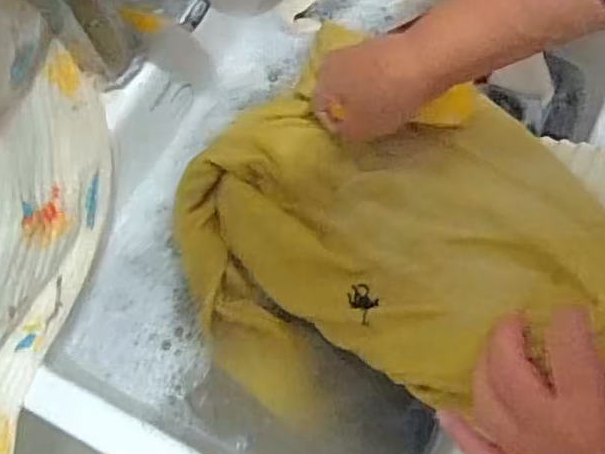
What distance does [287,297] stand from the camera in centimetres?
53.5

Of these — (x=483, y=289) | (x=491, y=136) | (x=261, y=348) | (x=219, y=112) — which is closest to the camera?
(x=483, y=289)

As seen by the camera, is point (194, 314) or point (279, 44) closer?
point (194, 314)

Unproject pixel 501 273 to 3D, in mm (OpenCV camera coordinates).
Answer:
(127, 30, 423)

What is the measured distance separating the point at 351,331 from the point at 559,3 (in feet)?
0.832

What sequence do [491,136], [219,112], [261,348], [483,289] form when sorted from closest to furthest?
[483,289]
[491,136]
[261,348]
[219,112]

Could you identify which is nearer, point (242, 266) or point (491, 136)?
point (491, 136)

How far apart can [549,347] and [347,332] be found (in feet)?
0.529

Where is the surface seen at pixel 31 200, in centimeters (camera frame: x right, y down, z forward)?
(-19.4, -1.9, 49.6)

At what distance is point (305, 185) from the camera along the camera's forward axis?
56.7 cm

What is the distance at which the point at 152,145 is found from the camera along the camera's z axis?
1.921 feet

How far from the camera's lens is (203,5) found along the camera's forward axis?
0.418 metres

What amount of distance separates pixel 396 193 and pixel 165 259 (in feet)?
0.670

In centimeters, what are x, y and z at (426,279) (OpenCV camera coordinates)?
(8.5, 3.6, 45.9)

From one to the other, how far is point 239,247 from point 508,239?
232 millimetres

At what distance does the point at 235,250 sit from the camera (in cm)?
57.2

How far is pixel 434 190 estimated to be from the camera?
19.45 inches

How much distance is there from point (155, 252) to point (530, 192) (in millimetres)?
311

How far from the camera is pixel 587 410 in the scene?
32.0 centimetres

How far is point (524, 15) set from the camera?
38.3 centimetres

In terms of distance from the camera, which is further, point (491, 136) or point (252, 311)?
point (252, 311)

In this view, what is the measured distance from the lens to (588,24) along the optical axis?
380mm

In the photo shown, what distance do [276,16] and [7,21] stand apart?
25.9 centimetres
